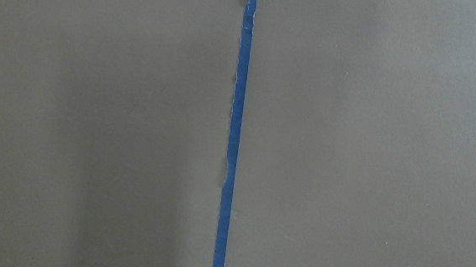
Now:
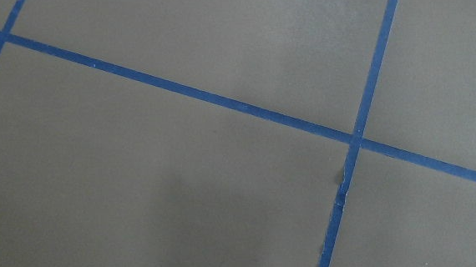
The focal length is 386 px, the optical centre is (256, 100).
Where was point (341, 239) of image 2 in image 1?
[254, 65]
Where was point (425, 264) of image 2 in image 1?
[346, 74]
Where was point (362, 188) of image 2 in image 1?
[271, 6]
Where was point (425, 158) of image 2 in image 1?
out of view
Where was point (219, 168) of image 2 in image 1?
[104, 11]
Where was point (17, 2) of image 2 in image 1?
out of view
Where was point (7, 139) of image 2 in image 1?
out of view
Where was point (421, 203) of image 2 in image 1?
[336, 11]
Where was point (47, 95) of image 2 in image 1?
out of view
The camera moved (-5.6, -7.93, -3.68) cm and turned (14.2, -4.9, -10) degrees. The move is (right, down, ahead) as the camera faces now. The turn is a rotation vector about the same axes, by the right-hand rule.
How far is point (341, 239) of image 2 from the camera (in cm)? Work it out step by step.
Match in image 1: (254, 65)
Lens distortion: small
With the camera's turn undone = (254, 65) rotated by (-14.2, 4.9, 10) degrees = (285, 164)
Disparity in y = 164 - 239 = -75 px
Pixels from centre = 164 - 100 = 64 px
Depth = (focal length * move down - pixels from centre * move ahead) / disparity = (386 * (-7.93) - 64 * (-3.68)) / (-75) = (-3060.98 - (-235.52)) / (-75) = -2825.46 / (-75) = 37.7 cm
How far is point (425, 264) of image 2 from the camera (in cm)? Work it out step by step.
Match in image 1: (346, 74)
Lens distortion: small
With the camera's turn undone = (346, 74) rotated by (-14.2, 4.9, 10) degrees = (378, 191)
Disparity in y = 191 - 264 = -73 px
Pixels from centre = 191 - 100 = 91 px
Depth = (focal length * move down - pixels from centre * move ahead) / disparity = (386 * (-7.93) - 91 * (-3.68)) / (-73) = (-3060.98 - (-334.88)) / (-73) = -2726.1 / (-73) = 37.3 cm
